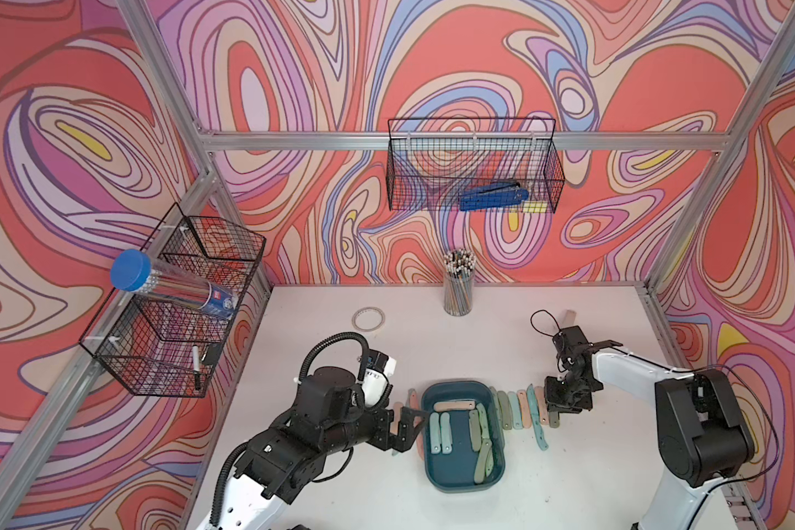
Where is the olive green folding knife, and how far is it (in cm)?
(508, 411), 96.3 cm
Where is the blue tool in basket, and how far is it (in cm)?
(514, 192), 87.7 cm
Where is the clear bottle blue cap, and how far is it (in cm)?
(132, 270), 63.3 cm
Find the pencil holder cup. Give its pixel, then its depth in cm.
(458, 265), 101.8 cm
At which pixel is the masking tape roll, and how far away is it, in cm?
(368, 319), 115.1 cm
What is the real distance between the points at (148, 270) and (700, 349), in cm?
122.2
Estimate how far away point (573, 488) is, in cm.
87.2
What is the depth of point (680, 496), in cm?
55.7
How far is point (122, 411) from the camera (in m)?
0.71
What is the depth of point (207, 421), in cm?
96.9
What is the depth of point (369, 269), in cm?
122.4
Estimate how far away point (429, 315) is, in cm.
115.9
